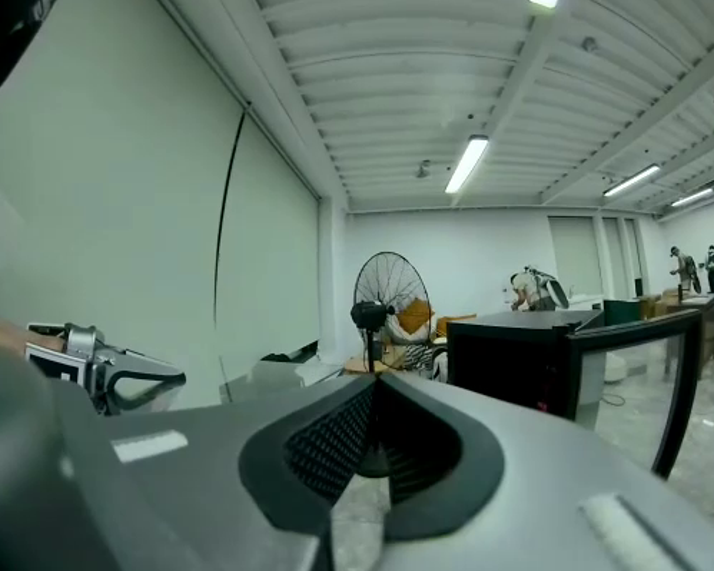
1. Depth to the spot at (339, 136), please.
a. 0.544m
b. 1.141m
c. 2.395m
c
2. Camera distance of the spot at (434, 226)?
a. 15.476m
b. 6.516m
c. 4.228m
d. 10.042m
c
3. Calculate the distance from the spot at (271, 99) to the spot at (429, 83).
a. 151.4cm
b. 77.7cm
a
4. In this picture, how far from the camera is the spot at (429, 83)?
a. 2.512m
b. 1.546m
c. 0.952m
b
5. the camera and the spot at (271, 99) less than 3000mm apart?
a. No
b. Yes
b
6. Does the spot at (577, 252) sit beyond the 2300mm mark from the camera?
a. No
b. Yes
b
